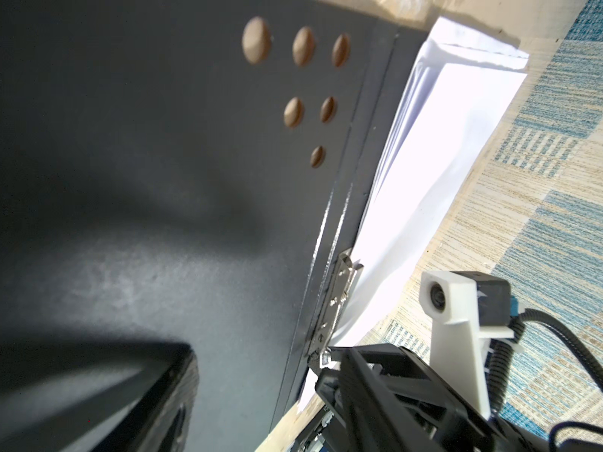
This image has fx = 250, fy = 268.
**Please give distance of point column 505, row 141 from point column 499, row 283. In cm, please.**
49.8 cm

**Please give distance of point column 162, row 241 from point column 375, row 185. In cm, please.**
11.2 cm

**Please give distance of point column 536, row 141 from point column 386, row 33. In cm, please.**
61.1 cm

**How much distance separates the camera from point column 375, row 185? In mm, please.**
142 mm

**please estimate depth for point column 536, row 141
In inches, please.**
21.2 in

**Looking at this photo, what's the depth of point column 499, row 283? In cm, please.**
19.0 cm

